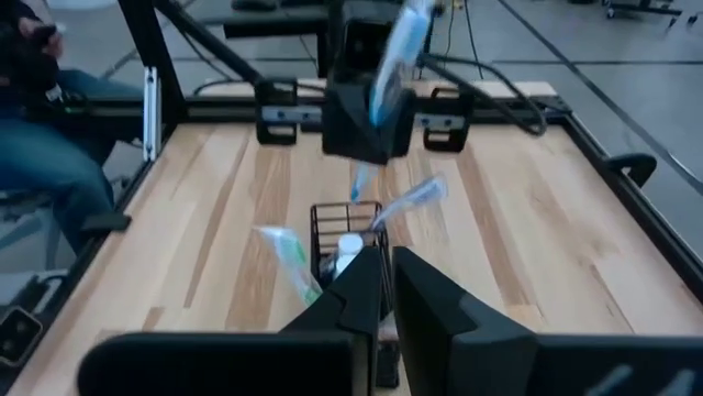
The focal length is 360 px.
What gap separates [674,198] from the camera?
1.845 meters

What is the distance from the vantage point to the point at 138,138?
66.6cm

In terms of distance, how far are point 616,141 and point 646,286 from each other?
2278mm

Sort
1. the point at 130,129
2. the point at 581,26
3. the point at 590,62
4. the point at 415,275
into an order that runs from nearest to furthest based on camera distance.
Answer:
1. the point at 415,275
2. the point at 130,129
3. the point at 590,62
4. the point at 581,26

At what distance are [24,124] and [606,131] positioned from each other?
2811 mm

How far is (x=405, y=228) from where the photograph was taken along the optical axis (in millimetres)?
486

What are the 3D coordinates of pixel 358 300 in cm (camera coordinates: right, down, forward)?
(0.1, 2.0, 7.0)

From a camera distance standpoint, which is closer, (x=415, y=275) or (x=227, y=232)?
(x=415, y=275)

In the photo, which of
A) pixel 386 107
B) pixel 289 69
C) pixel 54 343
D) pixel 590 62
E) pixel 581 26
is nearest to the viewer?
pixel 386 107

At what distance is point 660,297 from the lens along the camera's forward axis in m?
0.412

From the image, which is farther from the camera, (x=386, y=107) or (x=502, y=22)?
(x=502, y=22)

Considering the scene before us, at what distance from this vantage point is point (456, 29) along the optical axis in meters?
3.590

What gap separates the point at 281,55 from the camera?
293.6 centimetres

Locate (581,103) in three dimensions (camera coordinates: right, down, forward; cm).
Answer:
(165.9, -68.6, 255.0)

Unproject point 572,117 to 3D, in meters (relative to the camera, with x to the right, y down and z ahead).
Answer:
(0.417, -0.155, 0.667)

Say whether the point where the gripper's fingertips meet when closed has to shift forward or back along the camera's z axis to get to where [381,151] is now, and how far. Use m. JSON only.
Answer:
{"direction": "forward", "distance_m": 0.125}

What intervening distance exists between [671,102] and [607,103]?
47.9 cm

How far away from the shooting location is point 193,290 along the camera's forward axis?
1.350 feet

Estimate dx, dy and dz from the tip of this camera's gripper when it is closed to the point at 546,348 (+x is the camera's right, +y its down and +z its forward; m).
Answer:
(0.009, -0.004, -0.074)

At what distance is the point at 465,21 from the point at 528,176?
381.5 centimetres

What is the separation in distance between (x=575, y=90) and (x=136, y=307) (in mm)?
3162

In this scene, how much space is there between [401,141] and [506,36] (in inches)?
150.54

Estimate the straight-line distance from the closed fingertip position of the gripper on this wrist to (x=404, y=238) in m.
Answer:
0.370

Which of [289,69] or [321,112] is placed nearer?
[321,112]

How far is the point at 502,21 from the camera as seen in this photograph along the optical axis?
3.769 metres

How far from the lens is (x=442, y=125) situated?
1.022 feet

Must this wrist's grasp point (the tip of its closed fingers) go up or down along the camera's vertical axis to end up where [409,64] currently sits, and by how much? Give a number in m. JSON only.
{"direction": "up", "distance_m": 0.097}
